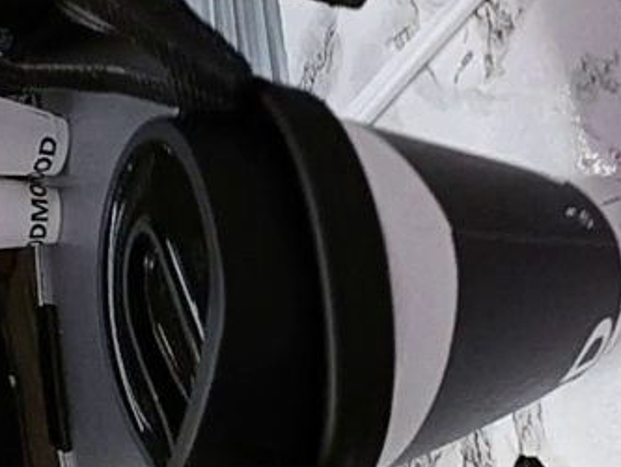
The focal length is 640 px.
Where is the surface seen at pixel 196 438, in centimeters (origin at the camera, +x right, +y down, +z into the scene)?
(-1.7, 3.1, 9.3)

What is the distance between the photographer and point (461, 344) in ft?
0.352

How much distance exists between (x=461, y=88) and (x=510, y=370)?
0.122 m

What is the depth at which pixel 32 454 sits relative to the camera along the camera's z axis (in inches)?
36.24

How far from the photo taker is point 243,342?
90 mm

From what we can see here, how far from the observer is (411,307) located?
0.098 m

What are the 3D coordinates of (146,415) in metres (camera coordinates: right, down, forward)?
(-0.033, 0.037, 0.124)

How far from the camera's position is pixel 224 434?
0.093 meters

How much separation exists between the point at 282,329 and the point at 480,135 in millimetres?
141

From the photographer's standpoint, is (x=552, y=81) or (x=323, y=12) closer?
(x=552, y=81)

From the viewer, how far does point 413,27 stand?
0.767ft

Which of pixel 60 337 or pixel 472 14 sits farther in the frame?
pixel 60 337

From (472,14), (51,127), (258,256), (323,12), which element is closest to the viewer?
(258,256)

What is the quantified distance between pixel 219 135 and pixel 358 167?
0.023 m

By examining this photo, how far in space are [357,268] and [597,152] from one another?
114mm

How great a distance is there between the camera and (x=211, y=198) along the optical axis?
0.094 meters

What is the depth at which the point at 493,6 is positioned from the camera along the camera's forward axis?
20.3cm

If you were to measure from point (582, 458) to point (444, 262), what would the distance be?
0.376ft

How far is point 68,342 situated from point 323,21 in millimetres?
475

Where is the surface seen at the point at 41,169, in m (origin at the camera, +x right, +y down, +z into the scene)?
(-0.275, -0.060, 0.616)

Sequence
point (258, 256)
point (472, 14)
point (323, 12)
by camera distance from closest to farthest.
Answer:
point (258, 256) → point (472, 14) → point (323, 12)

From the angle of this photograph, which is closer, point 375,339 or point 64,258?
point 375,339

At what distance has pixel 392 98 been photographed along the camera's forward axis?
243 mm
